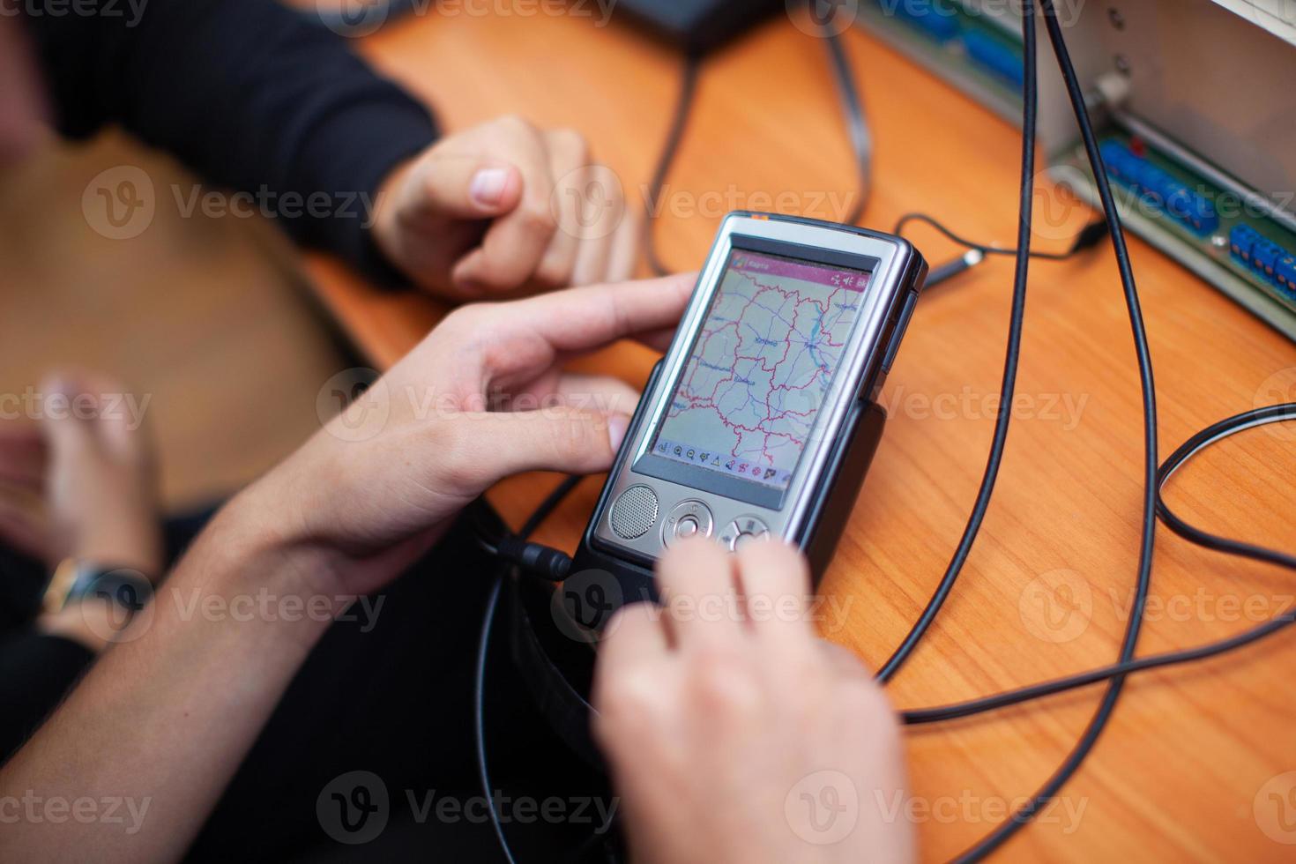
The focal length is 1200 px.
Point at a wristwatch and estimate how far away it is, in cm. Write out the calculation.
Pixel: (96, 585)
Opposite edges: (48, 584), (152, 587)
Apparent span = √((152 - 48)² + (587 - 584)²) = 104 px
Physical span ≈ 5.0 cm
Depth = focal length × physical span / apparent span = 1200 × 5.0 / 104 = 57.7 cm
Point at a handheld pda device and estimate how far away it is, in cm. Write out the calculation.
Pixel: (758, 399)
Opposite edges: (622, 601), (871, 232)
Apparent span = √((871 - 622)² + (601 - 232)²) = 445 px
Physical span ≈ 13.3 cm
Depth = focal length × physical span / apparent span = 1200 × 13.3 / 445 = 35.9 cm
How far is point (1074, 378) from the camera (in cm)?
38.8
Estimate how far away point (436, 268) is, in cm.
45.6
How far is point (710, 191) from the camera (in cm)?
47.2
